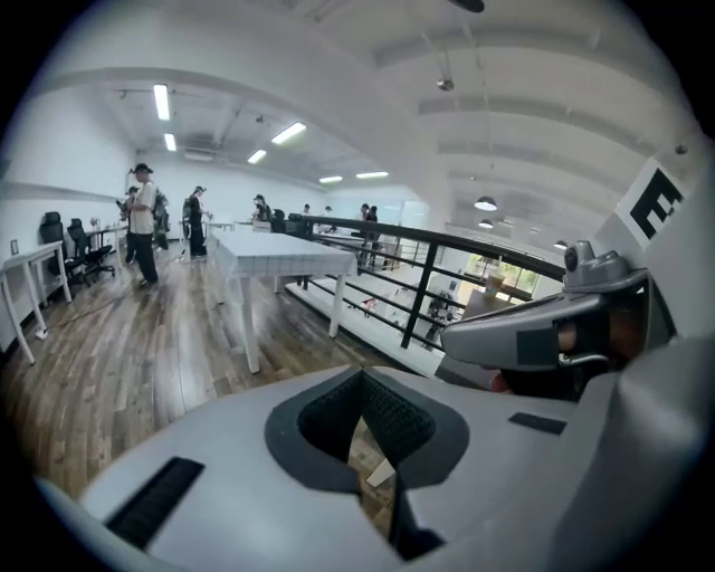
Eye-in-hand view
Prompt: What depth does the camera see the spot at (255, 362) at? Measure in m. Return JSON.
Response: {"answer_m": 0.895}

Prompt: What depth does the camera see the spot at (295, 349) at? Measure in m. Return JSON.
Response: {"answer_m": 1.223}

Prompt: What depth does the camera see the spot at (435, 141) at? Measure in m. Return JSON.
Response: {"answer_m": 3.520}

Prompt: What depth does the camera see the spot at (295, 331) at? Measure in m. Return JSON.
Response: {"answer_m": 1.425}

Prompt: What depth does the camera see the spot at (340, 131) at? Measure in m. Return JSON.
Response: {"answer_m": 1.735}

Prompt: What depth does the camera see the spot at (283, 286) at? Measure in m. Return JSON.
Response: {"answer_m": 2.289}

